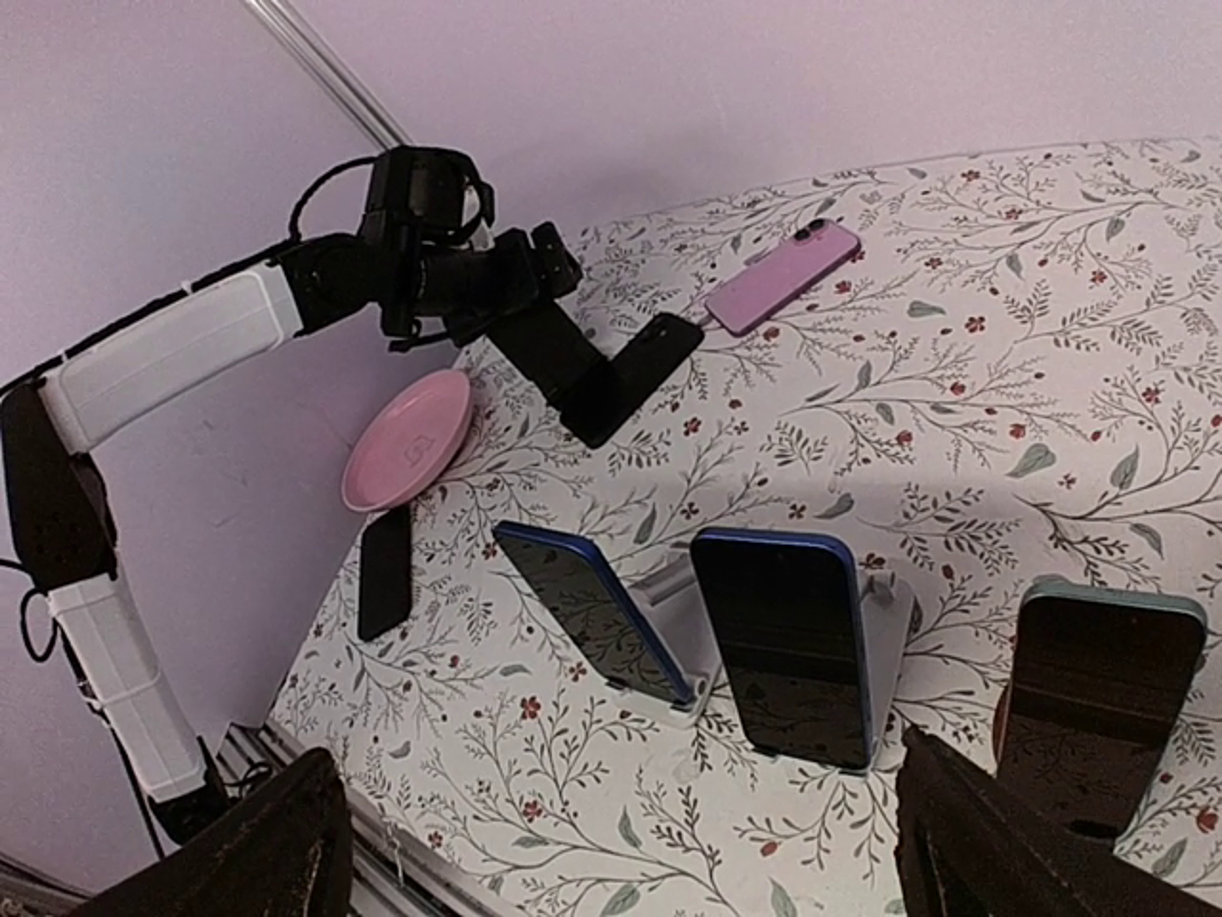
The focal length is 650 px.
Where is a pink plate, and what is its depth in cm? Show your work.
Position in the image: (409, 444)
Edges: (347, 504), (469, 383)
Span in the image = sqrt((469 - 347)^2 + (504 - 383)^2) = 172 px
Physical span: about 19.5 cm
Distance from the camera = focal length * physical span / span in the image = 650 * 19.5 / 172 = 73.7 cm
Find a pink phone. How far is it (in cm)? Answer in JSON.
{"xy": [778, 276], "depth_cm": 55.3}
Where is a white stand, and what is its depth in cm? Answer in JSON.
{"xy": [694, 639], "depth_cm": 40.2}
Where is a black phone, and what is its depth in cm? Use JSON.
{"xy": [384, 597], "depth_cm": 60.2}
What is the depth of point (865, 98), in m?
0.523
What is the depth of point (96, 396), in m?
0.306
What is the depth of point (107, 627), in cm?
33.6
